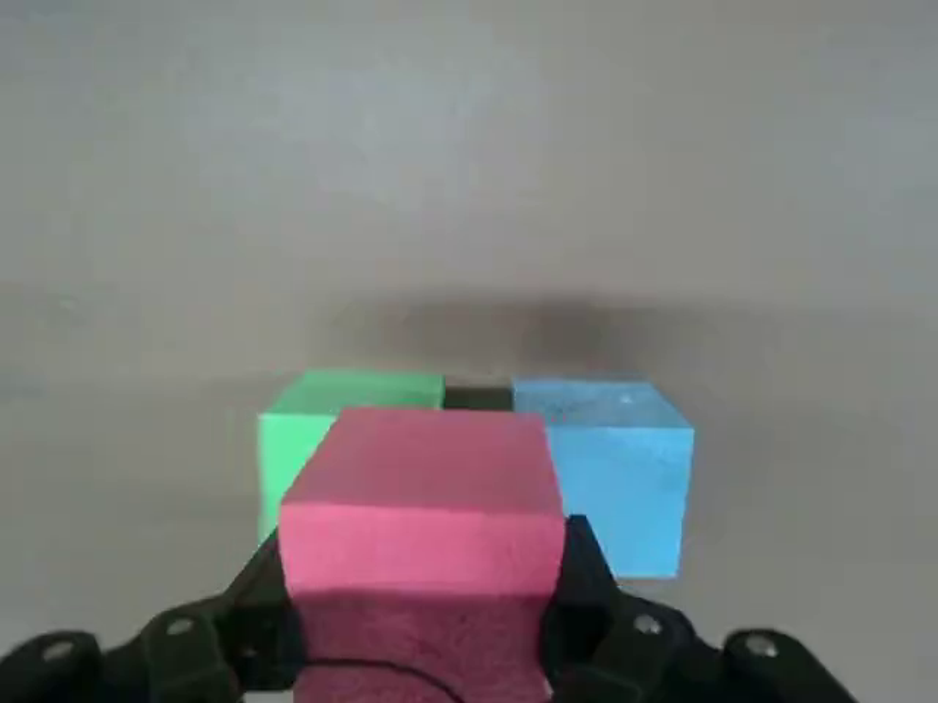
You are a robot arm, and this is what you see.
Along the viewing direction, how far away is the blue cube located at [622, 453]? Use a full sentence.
Measured from the camera, the blue cube located at [622, 453] is 20.5 cm away.
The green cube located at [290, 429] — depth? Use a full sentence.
The green cube located at [290, 429] has a depth from the camera of 20.6 cm.
